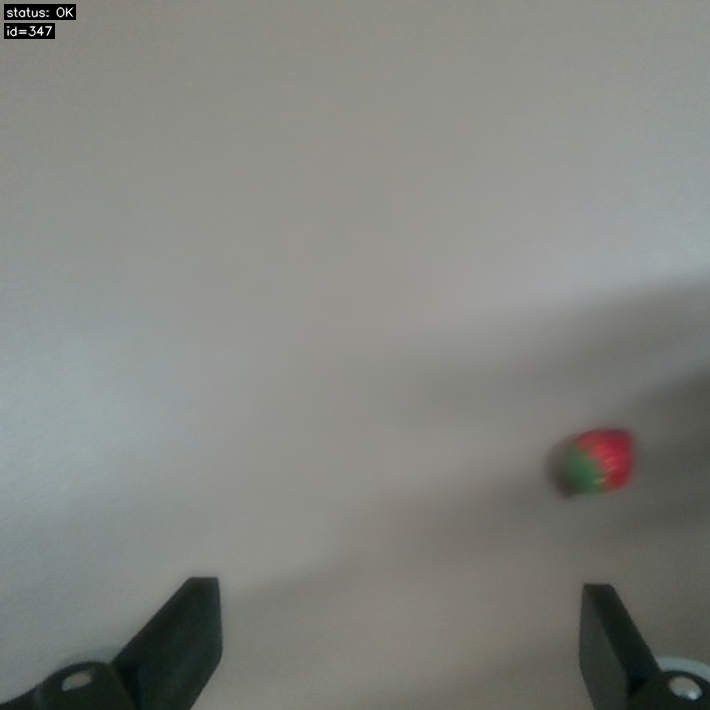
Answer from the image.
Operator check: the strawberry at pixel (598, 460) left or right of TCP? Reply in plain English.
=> It's right for the strawberry at pixel (598, 460).
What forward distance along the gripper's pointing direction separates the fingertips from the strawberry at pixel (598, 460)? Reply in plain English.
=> I'd say 5 inches.
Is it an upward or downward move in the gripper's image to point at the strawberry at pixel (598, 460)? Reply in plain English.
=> The gripper should go up.
